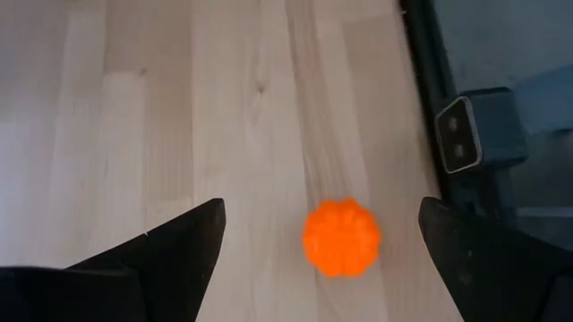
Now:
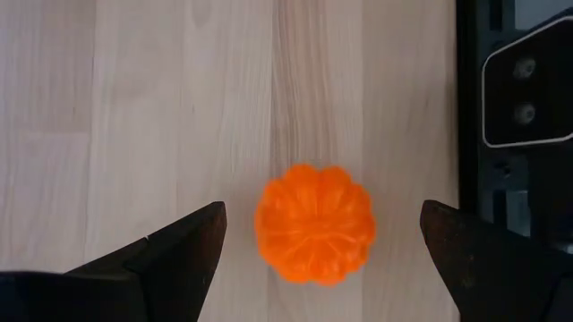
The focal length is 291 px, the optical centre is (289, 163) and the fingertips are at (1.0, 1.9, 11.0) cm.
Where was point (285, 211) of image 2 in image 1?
[319, 228]
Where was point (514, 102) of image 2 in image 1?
[453, 143]
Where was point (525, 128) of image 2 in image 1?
[462, 159]
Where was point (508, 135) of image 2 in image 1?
[457, 164]
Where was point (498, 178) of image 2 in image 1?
[465, 193]
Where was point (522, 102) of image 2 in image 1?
[456, 143]
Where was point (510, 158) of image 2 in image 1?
[466, 179]
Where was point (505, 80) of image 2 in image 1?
[446, 131]
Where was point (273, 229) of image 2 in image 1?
[313, 241]
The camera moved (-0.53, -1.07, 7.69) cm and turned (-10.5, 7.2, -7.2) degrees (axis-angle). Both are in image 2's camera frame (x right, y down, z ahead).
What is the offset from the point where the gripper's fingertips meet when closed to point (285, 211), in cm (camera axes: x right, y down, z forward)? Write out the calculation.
In image 1: (319, 228)
Lens distortion: small
Without the rotation = (319, 228) rotated by (10.5, -7.2, 7.2) degrees = (277, 174)
Disparity in y = 174 − 211 = -37 px
Pixels from centre = 174 − 163 = 11 px
Depth = (focal length × move down − pixels from centre × move ahead) ÷ disparity = (291 × (-1.07) − 11 × 7.69) ÷ (-37) = (-311.37 − 84.59) ÷ (-37) = -395.96 ÷ (-37) = 10.7 cm
Right of the camera = (x − centre x) × depth ÷ focal length = (285 − 289) × 10.7 ÷ 291 = -0.1 cm
Down from the camera = (y − centre y) × depth ÷ focal length = (211 − 163) × 10.7 ÷ 291 = 1.8 cm
From the fingertips = (right, down, depth) − fingertips = (-0.1, 1.8, 10.7) − (1.0, 1.9, 11.0) = (-1.1, -0.1, -0.3) cm
Between the fingers? yes
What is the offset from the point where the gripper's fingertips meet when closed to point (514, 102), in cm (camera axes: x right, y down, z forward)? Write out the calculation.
In image 1: (453, 143)
Lens distortion: small
Without the rotation = (453, 143) rotated by (10.5, -7.2, 7.2) degrees = (415, 109)
Disparity in x = 415 − 514 = -99 px
Pixels from centre = 415 − 289 = 126 px
Depth = (focal length × move right − pixels from centre × move ahead) ÷ disparity = (291 × (-0.53) − 126 × 7.69) ÷ (-99) = (-154.23 − 968.94) ÷ (-99) = -1123.17 ÷ (-99) = 11.3 cm
Right of the camera ≈ 8.9 cm
Down from the camera ≈ -2.4 cm
From the fingertips = (right, down, depth) − fingertips = (8.9, -2.4, 11.3) − (1.0, 1.9, 11.0) = (7.9, -4.3, 0.3) cm
Between the fingers? no
